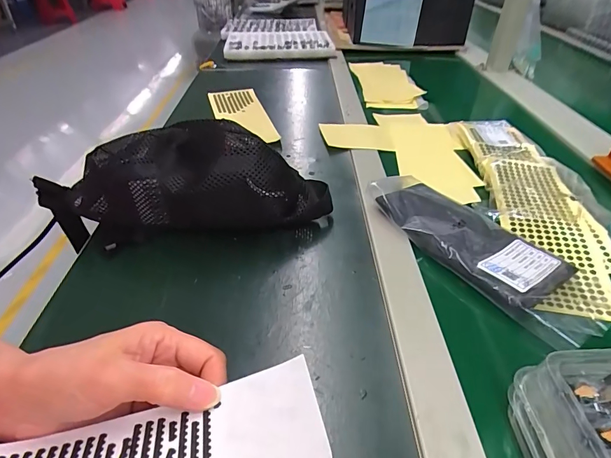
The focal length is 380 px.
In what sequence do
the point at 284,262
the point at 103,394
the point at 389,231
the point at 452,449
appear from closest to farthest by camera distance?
the point at 103,394, the point at 452,449, the point at 284,262, the point at 389,231

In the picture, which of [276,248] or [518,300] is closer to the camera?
[518,300]

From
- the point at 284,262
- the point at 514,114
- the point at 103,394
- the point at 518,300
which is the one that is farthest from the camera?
the point at 514,114

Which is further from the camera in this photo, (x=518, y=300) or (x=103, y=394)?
(x=518, y=300)

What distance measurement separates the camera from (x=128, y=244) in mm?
396

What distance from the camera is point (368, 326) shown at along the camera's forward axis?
1.039 ft

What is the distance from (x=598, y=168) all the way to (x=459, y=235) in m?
0.289

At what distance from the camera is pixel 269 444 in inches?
7.58

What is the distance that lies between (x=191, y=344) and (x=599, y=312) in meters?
0.347

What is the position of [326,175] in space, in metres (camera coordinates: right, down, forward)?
(0.028, -0.073, 0.513)

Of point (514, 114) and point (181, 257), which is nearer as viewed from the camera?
point (181, 257)

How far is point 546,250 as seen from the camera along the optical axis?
391 millimetres

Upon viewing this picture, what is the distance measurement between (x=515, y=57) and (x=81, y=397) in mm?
1033

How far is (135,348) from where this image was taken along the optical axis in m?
0.226

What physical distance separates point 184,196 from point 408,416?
0.945ft

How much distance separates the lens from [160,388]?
0.668 ft

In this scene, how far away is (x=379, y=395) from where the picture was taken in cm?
27.3

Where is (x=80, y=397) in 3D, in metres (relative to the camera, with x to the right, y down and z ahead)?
(-0.117, 0.088, 0.198)

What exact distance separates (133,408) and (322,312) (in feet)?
0.534

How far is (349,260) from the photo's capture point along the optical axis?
1.245 feet

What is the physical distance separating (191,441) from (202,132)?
0.319 m

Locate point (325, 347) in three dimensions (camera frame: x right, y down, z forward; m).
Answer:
(0.016, 0.095, 0.304)

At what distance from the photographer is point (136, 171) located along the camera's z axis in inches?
15.79
